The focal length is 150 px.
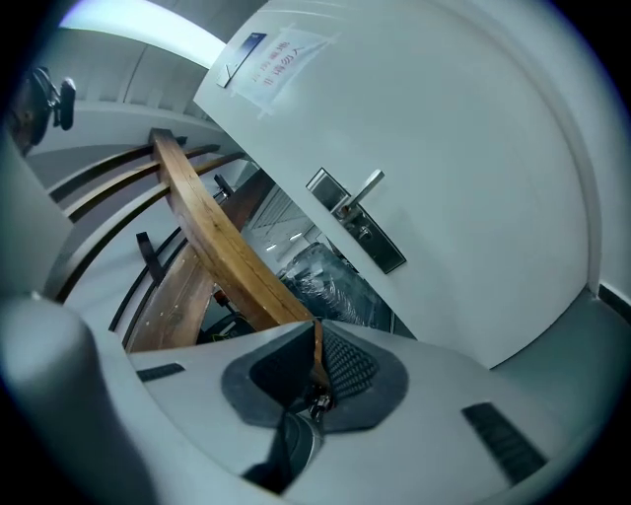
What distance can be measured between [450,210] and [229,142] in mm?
1770

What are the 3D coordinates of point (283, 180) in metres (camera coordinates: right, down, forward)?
(-0.101, -0.215, 0.424)

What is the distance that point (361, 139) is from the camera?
311 millimetres

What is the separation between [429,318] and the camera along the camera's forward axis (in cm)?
39.7

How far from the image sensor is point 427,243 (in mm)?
337

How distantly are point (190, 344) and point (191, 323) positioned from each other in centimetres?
7.6

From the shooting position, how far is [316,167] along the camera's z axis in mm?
376

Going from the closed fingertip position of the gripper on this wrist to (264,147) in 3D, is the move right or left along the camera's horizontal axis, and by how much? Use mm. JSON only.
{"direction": "left", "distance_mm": 158}

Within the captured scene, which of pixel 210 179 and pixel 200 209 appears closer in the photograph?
pixel 200 209

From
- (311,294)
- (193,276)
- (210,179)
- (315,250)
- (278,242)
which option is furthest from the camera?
(278,242)

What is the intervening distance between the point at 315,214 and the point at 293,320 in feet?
1.301

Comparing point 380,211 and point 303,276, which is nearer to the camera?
point 380,211

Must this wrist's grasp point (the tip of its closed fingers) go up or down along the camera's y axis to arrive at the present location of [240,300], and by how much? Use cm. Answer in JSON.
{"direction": "down", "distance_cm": 14.1}

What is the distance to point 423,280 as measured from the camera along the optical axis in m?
0.371

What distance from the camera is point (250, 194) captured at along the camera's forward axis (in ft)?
3.822

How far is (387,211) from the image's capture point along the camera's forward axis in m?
0.351

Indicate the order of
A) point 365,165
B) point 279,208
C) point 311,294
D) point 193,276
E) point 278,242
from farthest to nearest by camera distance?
1. point 278,242
2. point 279,208
3. point 311,294
4. point 193,276
5. point 365,165

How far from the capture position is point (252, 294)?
0.492 m

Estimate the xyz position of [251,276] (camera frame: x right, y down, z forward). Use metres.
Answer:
(-0.244, 0.099, 0.533)

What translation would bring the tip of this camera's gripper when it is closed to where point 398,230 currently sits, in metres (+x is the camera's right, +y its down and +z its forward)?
(0.221, -0.106, 0.250)

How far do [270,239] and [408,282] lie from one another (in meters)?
4.013

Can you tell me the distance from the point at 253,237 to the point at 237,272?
3652 millimetres

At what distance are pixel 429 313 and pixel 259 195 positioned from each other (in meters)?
1.423

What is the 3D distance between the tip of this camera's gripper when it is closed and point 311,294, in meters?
0.971

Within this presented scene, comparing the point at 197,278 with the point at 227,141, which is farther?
the point at 227,141

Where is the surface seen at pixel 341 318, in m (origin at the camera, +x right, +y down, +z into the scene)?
(0.183, 0.491, 1.020)

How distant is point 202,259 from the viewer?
55.1 centimetres
